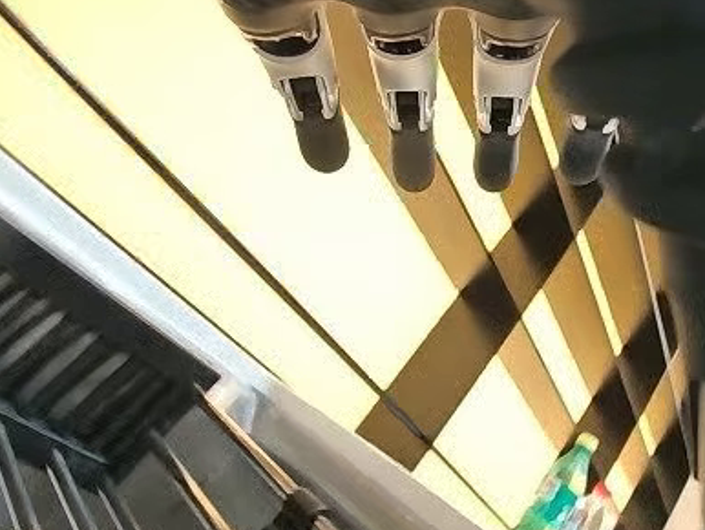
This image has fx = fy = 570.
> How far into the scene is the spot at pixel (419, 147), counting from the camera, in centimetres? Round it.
19 centimetres
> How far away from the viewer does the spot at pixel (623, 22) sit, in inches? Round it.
2 inches
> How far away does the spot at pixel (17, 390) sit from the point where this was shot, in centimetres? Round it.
58 centimetres
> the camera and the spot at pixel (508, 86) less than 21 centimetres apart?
yes
